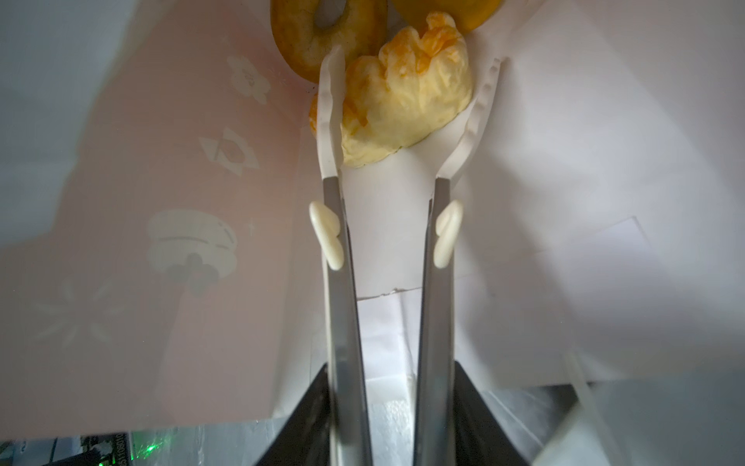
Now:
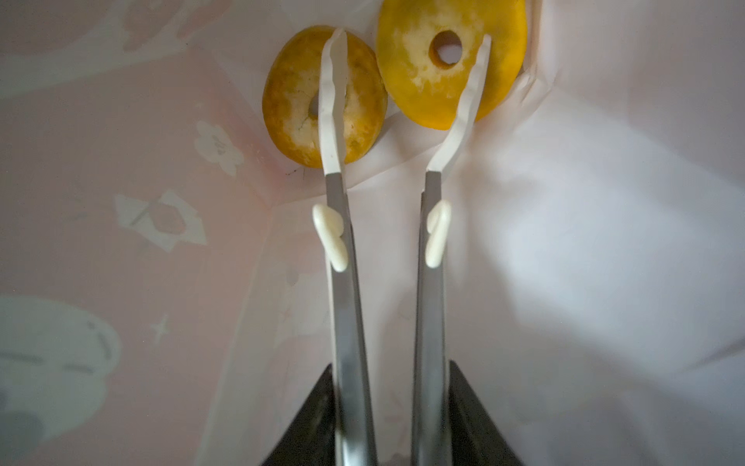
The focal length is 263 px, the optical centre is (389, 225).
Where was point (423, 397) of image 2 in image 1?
on the gripper
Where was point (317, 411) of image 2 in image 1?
on the gripper
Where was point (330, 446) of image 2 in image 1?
on the gripper
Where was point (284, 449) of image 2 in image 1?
on the gripper
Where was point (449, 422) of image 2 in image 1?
on the gripper
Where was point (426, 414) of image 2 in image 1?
on the gripper
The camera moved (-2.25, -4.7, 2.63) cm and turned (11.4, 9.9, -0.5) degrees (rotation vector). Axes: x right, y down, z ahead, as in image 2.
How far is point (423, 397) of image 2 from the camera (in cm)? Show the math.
Same point in image 1: it moves with the camera, so can't triangulate
Estimated depth: about 7.5 cm
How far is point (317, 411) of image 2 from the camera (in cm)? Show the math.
Same point in image 1: it moves with the camera, so can't triangulate
Estimated depth: about 7.0 cm
